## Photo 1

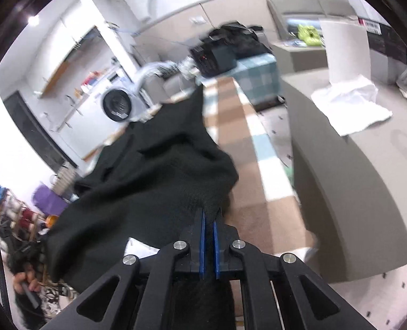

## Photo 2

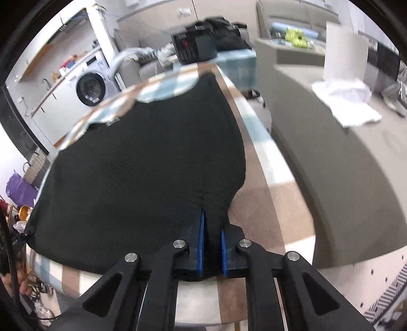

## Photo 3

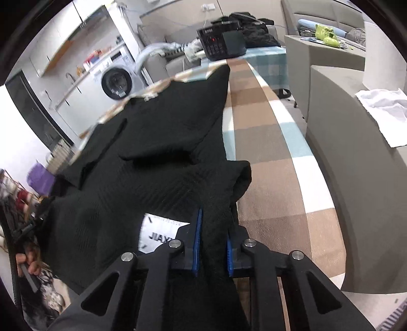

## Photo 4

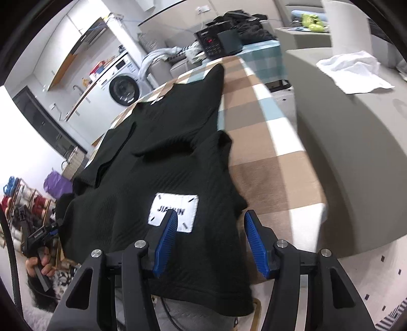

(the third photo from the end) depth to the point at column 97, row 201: 18.4 cm
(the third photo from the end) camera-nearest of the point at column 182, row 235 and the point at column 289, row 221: The point at column 182, row 235
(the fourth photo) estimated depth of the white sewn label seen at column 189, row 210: 15.5 cm
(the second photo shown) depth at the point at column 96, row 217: 16.8 cm
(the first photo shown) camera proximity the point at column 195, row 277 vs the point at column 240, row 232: The point at column 195, row 277
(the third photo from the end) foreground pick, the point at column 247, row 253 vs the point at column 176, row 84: The point at column 247, row 253
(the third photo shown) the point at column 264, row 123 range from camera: 20.5 cm
